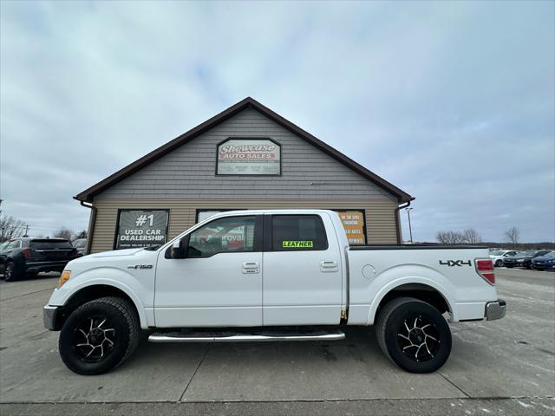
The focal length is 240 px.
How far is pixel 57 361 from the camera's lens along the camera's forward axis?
328 cm

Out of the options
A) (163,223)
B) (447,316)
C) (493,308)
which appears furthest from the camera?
(163,223)

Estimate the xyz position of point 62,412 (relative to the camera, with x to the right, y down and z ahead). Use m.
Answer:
(-2.04, 1.94, 2.29)

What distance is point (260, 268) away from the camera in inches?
121

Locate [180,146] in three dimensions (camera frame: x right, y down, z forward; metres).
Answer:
(-3.82, -2.45, 9.52)

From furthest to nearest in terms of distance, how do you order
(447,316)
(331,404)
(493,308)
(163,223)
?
(163,223), (447,316), (493,308), (331,404)

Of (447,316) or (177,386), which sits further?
(447,316)

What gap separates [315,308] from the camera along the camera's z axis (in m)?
3.02

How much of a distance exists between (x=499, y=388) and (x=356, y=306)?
1.66 metres

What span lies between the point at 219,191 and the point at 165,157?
8.60 feet

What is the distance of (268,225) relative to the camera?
3.34 m

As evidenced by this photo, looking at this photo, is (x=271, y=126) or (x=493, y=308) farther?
(x=271, y=126)

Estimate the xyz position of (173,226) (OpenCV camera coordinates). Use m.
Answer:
(-3.77, 0.68, 8.77)

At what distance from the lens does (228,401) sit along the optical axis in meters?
2.41

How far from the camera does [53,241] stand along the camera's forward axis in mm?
10000

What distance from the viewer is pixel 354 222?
8.92 m

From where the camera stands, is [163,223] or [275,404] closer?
[275,404]

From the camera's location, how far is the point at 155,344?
3.75 meters

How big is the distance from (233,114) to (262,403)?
965cm

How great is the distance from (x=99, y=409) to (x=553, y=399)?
15.0ft

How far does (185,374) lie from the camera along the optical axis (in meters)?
2.89

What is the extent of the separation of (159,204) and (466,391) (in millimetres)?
9286

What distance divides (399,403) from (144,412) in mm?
2453
